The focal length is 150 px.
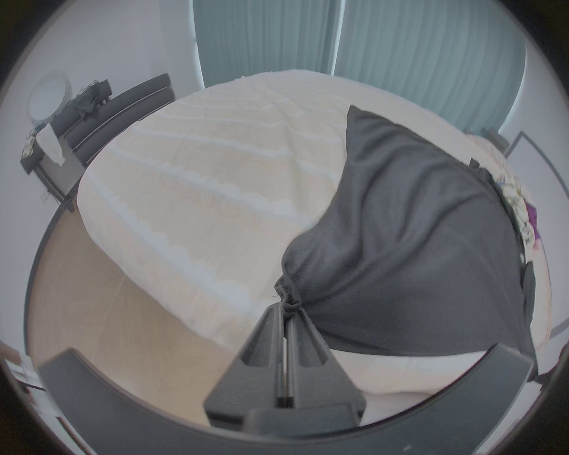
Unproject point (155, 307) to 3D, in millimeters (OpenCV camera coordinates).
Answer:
(-121, 76, 108)

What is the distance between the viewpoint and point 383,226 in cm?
11.3

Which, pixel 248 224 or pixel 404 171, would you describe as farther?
pixel 404 171

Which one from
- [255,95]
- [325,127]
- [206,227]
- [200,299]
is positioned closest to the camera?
[200,299]

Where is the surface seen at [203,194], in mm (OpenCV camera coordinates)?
(-81, -33, 142)

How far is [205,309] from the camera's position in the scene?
9.7 cm

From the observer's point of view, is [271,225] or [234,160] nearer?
[271,225]

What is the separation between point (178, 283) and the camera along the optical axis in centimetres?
10.3

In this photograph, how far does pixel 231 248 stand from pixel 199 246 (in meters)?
0.03

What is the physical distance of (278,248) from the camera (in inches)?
4.57

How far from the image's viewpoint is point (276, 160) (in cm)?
17.0

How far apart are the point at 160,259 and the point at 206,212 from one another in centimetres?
5.8

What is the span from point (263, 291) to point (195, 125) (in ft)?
1.03

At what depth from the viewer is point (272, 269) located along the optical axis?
0.11 meters

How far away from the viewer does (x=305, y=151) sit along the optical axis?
184 millimetres

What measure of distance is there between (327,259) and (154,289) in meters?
0.15

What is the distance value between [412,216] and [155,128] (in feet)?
1.55

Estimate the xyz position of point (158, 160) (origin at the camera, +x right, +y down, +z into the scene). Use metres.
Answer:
(-0.182, -0.097, 0.173)

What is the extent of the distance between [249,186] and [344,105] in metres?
0.38

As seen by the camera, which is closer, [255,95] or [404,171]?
[404,171]

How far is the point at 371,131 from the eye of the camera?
0.21 m

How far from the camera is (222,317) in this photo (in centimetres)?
9.5

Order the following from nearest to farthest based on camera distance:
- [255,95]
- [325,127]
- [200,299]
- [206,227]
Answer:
[200,299] → [206,227] → [325,127] → [255,95]
